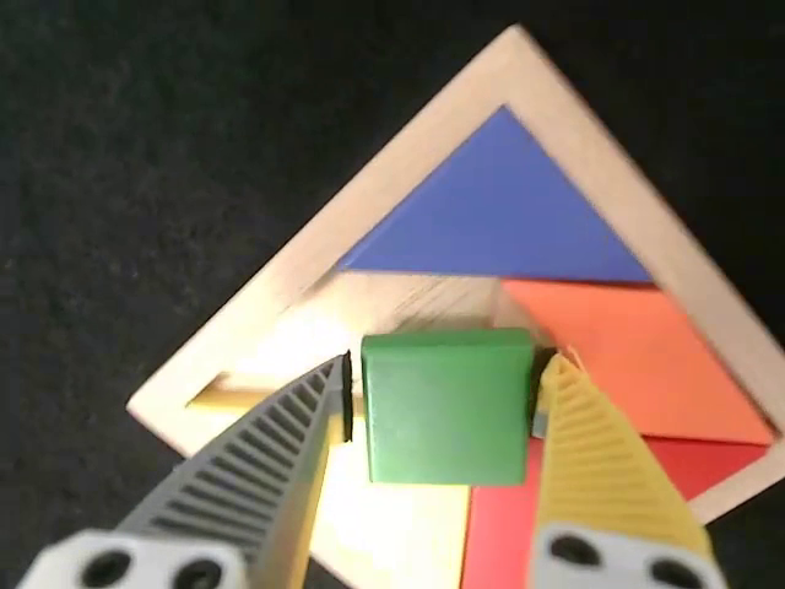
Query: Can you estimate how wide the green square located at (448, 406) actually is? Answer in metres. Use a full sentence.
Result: In reality, the green square located at (448, 406) is 0.034 m wide.
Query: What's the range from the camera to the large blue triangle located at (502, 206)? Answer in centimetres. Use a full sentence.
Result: The camera sees the large blue triangle located at (502, 206) at a depth of 11.2 cm.
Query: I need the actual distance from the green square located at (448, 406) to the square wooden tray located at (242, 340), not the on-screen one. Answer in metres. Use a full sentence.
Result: distance from the green square located at (448, 406) to the square wooden tray located at (242, 340) is roughly 0.048 m
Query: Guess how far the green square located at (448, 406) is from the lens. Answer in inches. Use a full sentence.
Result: The distance between the lens and the green square located at (448, 406) is 4.7 in.
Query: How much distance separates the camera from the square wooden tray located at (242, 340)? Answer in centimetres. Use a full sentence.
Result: The depth of the square wooden tray located at (242, 340) is 12.7 cm.
